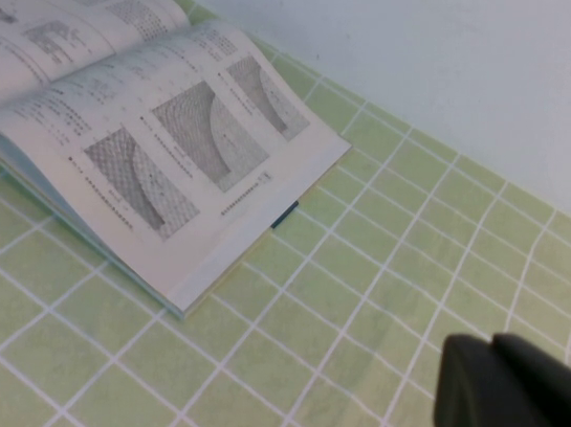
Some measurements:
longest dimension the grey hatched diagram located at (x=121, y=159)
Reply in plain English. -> The maximum extent of the grey hatched diagram located at (x=121, y=159) is roughly 0.079 m.
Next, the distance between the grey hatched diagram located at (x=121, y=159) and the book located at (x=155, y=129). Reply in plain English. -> Taking depth into account, the grey hatched diagram located at (x=121, y=159) and the book located at (x=155, y=129) are 0.044 m apart.
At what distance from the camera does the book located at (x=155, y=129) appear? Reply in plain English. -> The book located at (x=155, y=129) sits 0.461 m from the camera.
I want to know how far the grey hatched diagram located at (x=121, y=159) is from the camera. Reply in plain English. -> The depth at the grey hatched diagram located at (x=121, y=159) is 0.429 m.
